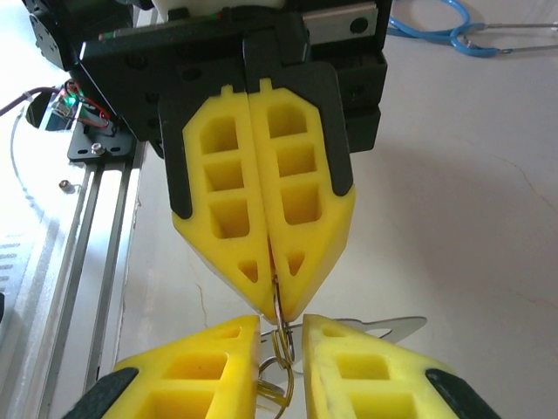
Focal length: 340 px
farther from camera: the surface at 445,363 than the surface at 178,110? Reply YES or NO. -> YES
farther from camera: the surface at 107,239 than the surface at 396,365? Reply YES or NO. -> YES
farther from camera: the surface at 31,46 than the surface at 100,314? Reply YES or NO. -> YES
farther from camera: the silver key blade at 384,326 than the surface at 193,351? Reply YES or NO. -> YES
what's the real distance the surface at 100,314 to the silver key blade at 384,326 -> Approximately 0.233 m
